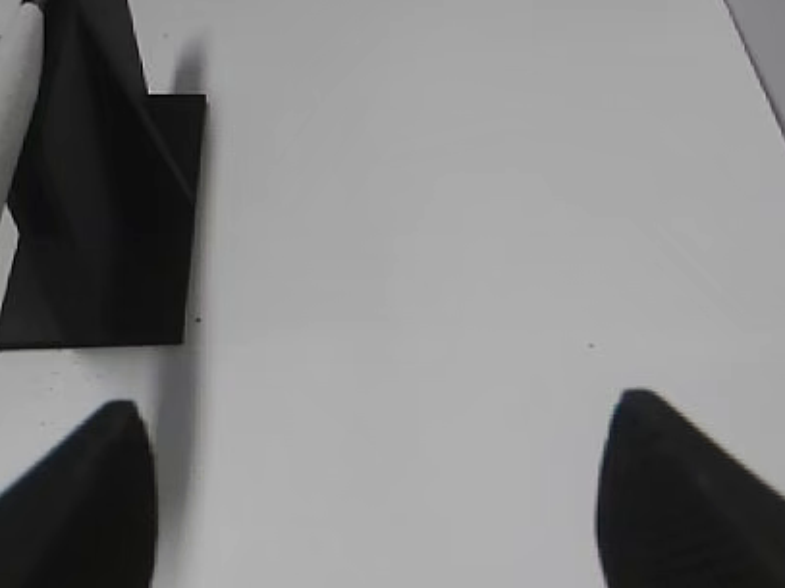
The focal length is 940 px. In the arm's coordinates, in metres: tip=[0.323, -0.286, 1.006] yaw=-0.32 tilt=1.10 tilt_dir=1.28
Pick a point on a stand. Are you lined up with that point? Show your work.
Stand: pixel (101, 186)
Where the gripper would land if it went straight down: below the picture
Gap right in the picture ~ -0.121 m
Gap up in the picture ~ 0.217 m
Picture right, in the arm's axes = (cos(yaw), sin(yaw)) = (cos(-0.32), sin(-0.32)) = (0.949, -0.315)
Picture up, in the arm's axes = (-sin(yaw), cos(yaw)) = (0.315, 0.949)
Move = gap right * picture right + gap up * picture up = -0.121 * (0.949, -0.315) + 0.217 * (0.315, 0.949) = (-0.046, 0.244) m
New position = tip + move = (0.323, -0.286) + (-0.046, 0.244) = (0.277, -0.042) m
Distance to move = sqrt((-0.046)**2 + 0.244**2) = 0.248 m
Lined up (within 0.02 m)? 0.248 >= 0.02, so no
